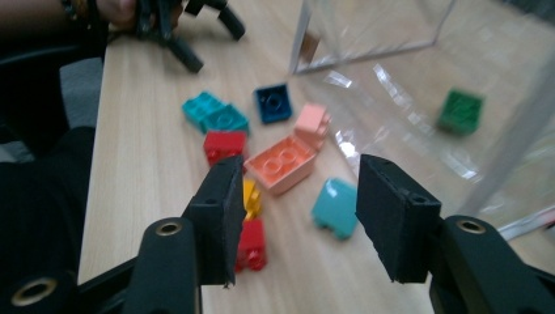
> Is the orange brick near 283,164 more remote from the camera than the spot at pixel 72,155? Yes or no?
No
> How far off is the teal brick near 335,208 from whoever took this picture (millimetres)?
196 millimeters
> Of the spot at pixel 300,80 and the spot at pixel 401,262, which has the smaller depth?
The spot at pixel 401,262
